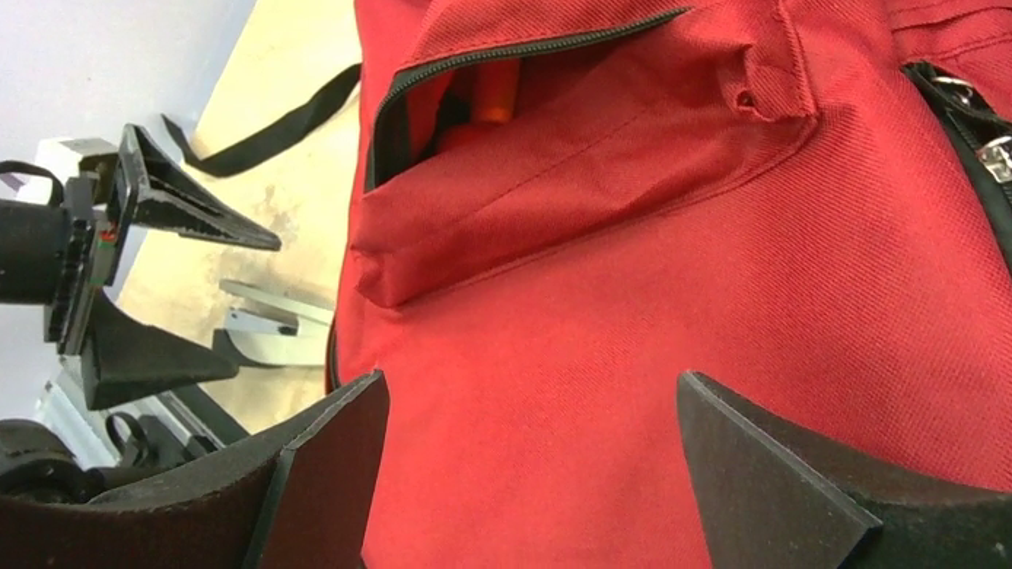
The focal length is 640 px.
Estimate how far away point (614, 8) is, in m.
0.194
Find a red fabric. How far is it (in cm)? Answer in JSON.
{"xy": [532, 387], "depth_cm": 25.8}
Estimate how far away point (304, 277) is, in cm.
47.5
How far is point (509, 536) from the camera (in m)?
0.242
